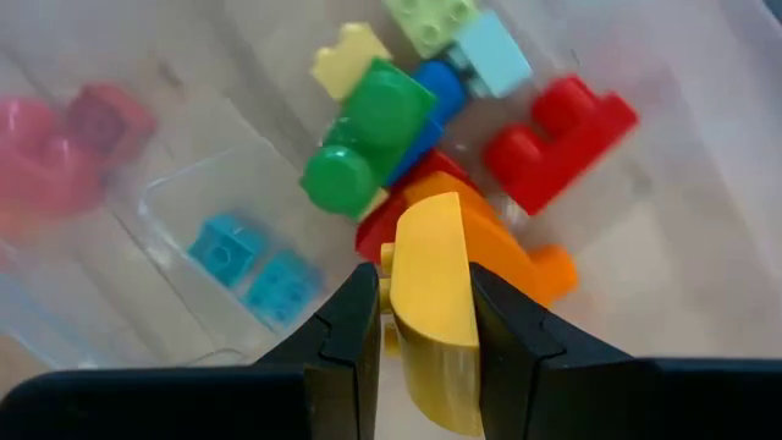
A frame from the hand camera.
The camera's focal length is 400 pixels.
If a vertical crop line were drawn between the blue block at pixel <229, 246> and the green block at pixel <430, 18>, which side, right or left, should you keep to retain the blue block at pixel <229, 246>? left
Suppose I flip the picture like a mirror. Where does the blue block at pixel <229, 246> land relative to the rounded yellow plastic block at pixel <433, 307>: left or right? right
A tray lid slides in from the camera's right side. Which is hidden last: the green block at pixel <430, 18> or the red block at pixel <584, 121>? the green block
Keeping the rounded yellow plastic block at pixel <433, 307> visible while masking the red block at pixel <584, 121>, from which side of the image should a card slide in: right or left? right
